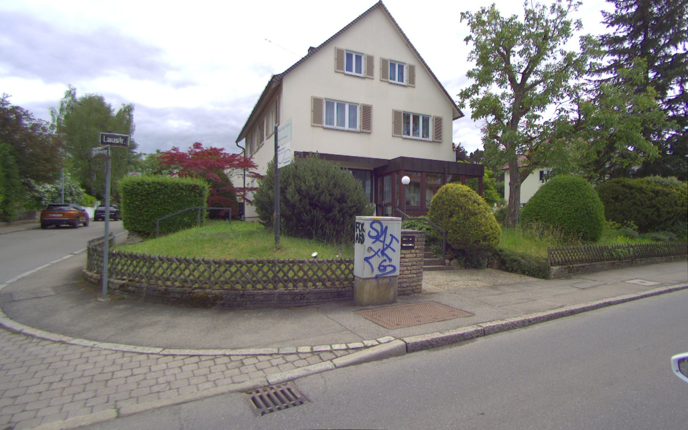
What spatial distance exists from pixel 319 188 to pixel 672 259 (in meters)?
12.5

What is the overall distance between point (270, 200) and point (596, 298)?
717 cm

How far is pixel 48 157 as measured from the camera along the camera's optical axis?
2388cm

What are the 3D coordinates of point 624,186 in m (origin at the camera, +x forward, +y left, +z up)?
(15.30, -12.05, 1.30)

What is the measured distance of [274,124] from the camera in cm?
724

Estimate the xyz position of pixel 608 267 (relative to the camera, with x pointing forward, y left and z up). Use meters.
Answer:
(10.17, -7.56, -1.37)

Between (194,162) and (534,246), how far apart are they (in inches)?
522

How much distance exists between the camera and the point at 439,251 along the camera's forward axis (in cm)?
1007

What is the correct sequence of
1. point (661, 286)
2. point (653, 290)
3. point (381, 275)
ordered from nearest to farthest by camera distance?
point (381, 275)
point (653, 290)
point (661, 286)

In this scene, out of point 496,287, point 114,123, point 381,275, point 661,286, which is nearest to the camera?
point 381,275

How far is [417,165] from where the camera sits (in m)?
16.5

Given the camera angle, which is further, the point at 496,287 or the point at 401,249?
the point at 496,287

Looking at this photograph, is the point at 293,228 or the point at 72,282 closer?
the point at 72,282

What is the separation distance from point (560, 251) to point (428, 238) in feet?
11.6

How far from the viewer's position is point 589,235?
1157cm

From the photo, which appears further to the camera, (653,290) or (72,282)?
(653,290)

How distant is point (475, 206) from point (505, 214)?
864 centimetres

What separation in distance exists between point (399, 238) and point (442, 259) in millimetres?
3814

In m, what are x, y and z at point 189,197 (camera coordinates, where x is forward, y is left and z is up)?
(13.69, 6.09, 0.73)

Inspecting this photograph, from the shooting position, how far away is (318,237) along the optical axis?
869 centimetres

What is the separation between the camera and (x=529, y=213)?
1213 cm

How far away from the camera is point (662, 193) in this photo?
1432cm

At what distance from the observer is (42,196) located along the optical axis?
31.6 metres
